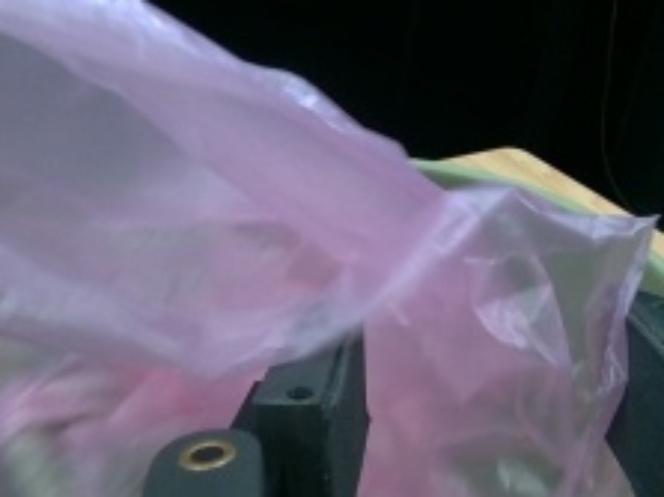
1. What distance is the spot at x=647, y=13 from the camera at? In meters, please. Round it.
about 1.51 m
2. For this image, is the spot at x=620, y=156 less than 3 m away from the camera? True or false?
true
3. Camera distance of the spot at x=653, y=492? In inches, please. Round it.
about 3 in
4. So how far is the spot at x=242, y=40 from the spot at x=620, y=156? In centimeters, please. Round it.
about 103 cm
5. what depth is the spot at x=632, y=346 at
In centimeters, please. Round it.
about 8 cm
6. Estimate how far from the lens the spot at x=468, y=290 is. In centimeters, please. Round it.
about 10 cm
